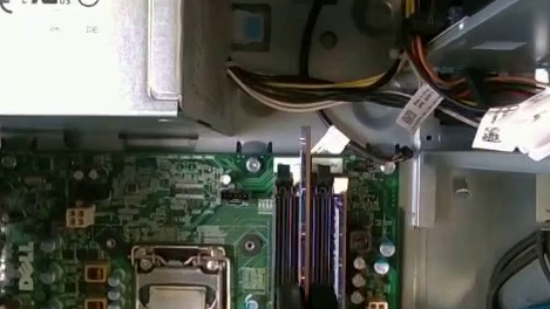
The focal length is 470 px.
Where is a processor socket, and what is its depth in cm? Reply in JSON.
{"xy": [181, 280], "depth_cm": 24.6}
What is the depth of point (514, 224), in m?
0.268
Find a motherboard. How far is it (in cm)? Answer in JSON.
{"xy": [87, 259], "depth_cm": 24.9}
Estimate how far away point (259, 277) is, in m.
0.250
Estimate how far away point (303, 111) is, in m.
0.248
